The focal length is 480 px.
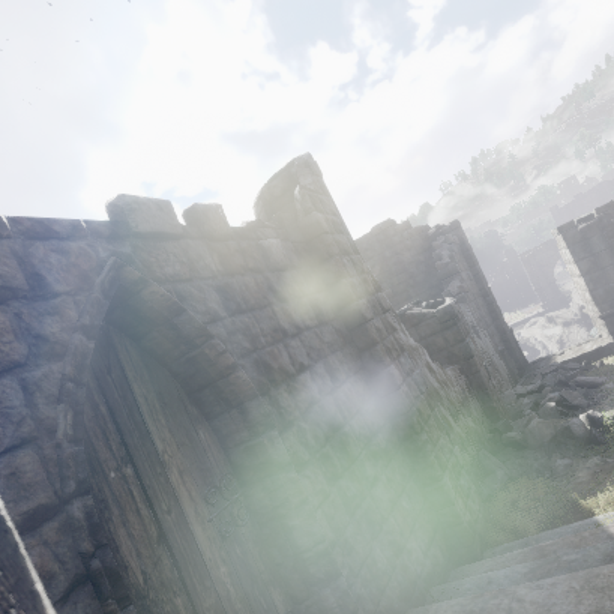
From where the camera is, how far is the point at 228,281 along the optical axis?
5.04 meters

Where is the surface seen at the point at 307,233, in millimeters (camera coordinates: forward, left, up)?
(7144, -16, 1055)

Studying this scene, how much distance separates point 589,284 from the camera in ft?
58.7

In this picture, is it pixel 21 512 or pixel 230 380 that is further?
pixel 230 380

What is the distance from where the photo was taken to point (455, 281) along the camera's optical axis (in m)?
18.0

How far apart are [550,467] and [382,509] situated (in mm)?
4959

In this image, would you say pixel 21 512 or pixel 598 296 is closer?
pixel 21 512

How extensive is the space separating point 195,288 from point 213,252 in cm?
63

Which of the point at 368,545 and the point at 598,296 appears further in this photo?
the point at 598,296

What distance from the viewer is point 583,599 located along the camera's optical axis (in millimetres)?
3930

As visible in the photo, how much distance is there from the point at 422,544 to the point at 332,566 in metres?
2.15

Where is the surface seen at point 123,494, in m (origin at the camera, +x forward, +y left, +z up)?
(3.42, 1.29, -1.34)

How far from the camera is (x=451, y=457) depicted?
24.3ft

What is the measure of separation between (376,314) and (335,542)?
3691mm

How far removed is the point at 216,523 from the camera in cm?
396

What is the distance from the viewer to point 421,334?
12147mm

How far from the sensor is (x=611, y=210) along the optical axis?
17.5 meters

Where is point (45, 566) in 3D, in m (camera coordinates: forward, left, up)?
(2.52, 1.36, -1.37)

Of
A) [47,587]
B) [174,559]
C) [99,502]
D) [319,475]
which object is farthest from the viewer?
[319,475]

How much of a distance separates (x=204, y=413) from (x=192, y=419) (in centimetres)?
20

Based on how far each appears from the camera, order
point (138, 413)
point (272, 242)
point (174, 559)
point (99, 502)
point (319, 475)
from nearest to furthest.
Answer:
point (99, 502) < point (174, 559) < point (138, 413) < point (319, 475) < point (272, 242)

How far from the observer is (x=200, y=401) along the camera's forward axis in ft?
14.4

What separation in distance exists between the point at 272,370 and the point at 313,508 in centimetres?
143
